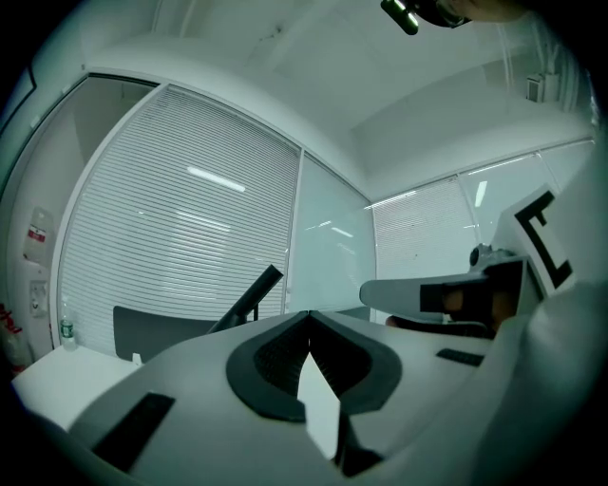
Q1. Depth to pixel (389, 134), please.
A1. 1.68 metres

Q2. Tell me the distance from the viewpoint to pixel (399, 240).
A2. 1.47 metres

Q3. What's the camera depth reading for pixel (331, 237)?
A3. 1.17 metres

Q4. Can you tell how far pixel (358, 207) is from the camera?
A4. 1.58 metres

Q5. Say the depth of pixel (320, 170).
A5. 1.26 metres

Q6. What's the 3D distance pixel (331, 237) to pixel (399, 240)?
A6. 0.92 metres

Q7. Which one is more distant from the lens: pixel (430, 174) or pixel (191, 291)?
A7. Pixel (430, 174)

